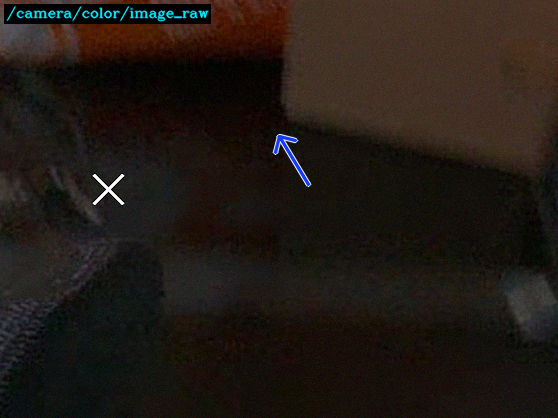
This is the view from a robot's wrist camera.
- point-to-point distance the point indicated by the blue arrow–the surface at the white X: 10 centimeters.
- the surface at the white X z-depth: 46 centimeters.
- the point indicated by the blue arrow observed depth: 49 centimeters.
